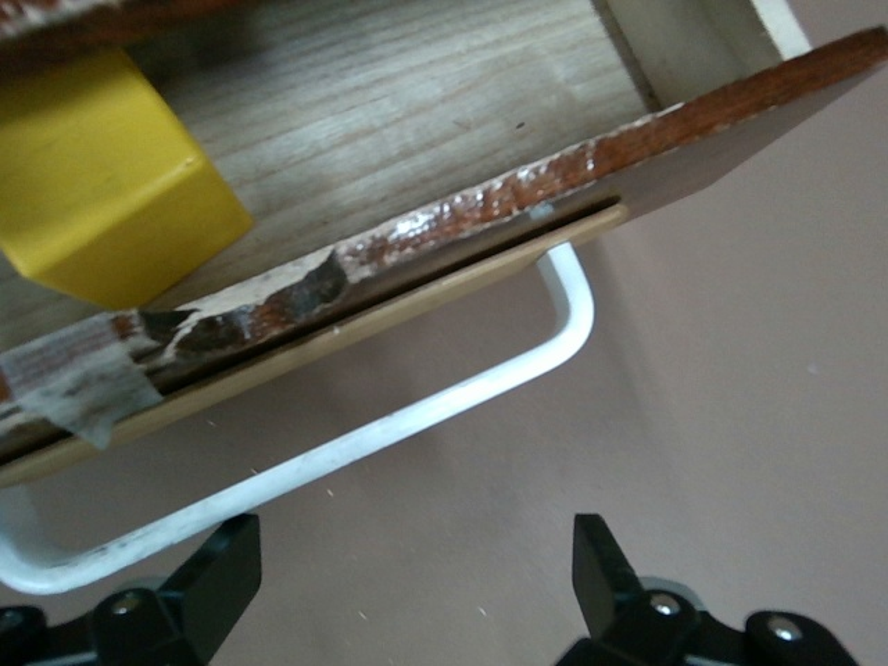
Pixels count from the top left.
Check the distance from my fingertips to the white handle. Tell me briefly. The white handle lies roughly 9.8 centimetres from the fingertips.
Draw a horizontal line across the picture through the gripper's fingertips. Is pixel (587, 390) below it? No.
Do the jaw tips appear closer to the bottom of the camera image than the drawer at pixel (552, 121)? Yes.
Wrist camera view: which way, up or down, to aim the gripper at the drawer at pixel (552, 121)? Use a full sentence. Aiming the end effector at the drawer requires, in the camera image, a move up.
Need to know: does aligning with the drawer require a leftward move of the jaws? no
